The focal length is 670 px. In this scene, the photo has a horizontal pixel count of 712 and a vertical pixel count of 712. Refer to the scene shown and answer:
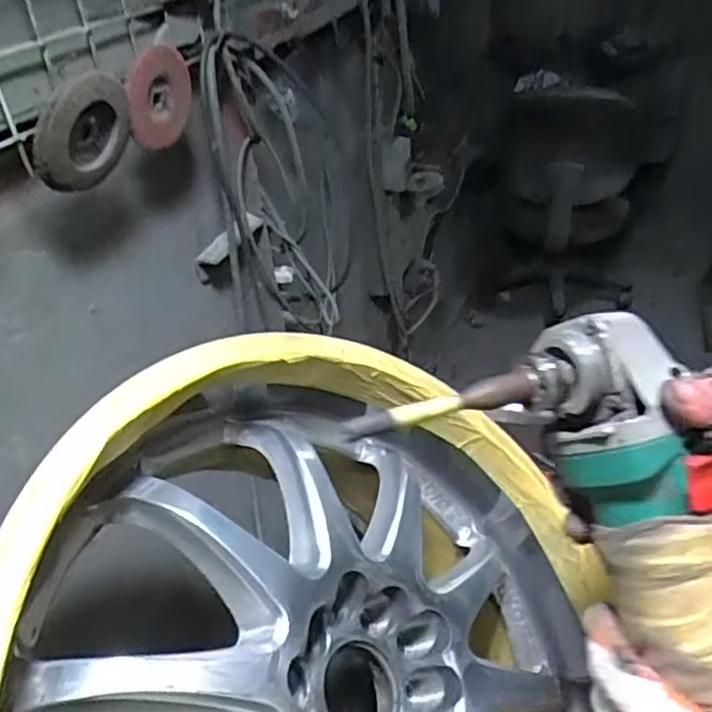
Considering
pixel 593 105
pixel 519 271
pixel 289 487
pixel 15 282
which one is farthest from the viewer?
pixel 519 271

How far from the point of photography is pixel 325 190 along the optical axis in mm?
1122

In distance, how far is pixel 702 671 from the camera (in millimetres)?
308

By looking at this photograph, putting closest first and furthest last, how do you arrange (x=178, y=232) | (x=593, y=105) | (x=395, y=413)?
(x=395, y=413)
(x=178, y=232)
(x=593, y=105)

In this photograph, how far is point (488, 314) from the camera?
7.071 feet

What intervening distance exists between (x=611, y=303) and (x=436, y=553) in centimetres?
174.8

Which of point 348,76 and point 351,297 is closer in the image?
point 348,76

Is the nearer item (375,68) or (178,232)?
(178,232)

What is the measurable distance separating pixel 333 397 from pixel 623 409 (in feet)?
0.890

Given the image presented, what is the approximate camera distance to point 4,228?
0.552 m

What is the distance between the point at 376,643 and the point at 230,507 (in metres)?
0.467

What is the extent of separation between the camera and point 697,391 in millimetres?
310

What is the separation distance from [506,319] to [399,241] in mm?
784

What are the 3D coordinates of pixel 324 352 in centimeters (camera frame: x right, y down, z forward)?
(-2.4, -0.3, 51.5)

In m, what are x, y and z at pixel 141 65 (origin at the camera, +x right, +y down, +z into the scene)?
(-0.185, -0.250, 0.573)

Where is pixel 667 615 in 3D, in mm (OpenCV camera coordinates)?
(148, 124, 318)

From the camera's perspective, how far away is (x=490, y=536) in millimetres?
609

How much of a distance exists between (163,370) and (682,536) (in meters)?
0.306

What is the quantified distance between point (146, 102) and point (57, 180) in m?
0.125

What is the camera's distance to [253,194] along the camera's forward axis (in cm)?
83.7

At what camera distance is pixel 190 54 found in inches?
26.26

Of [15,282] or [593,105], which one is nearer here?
[15,282]

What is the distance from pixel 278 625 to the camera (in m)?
0.396
